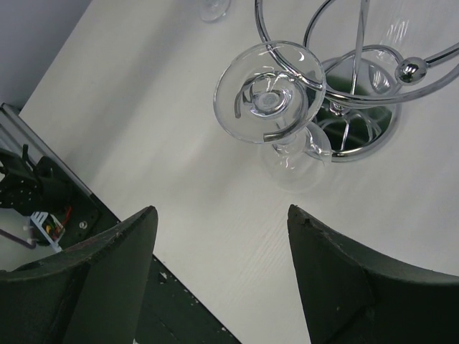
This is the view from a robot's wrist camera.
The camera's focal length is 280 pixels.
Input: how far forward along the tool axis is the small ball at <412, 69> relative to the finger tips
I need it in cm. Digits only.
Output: 4.5
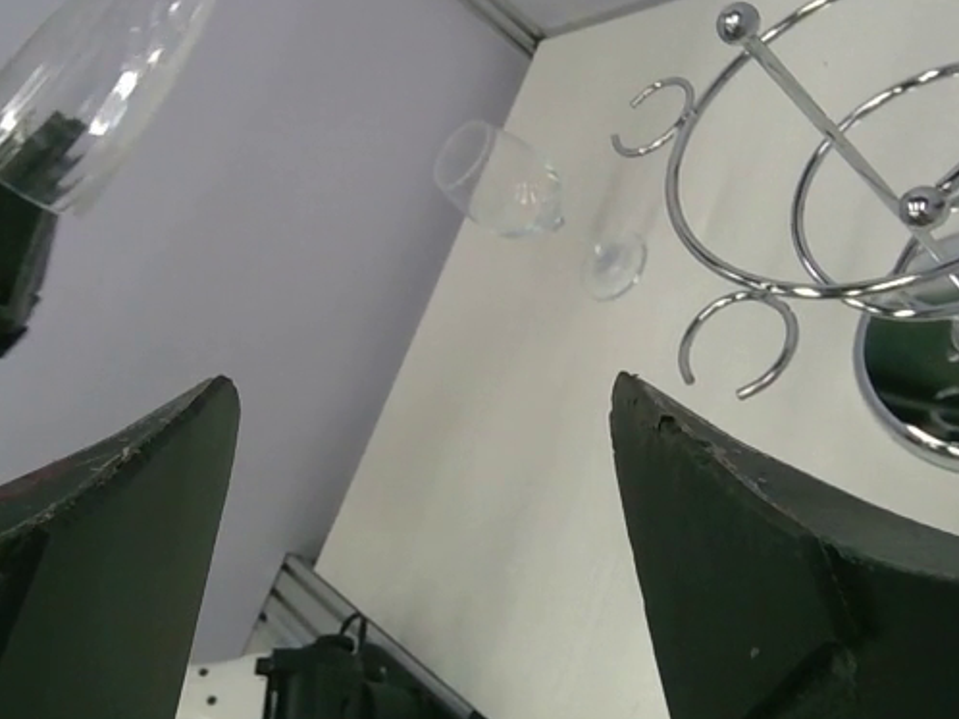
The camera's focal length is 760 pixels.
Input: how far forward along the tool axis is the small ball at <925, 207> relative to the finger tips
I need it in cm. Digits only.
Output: 8.3
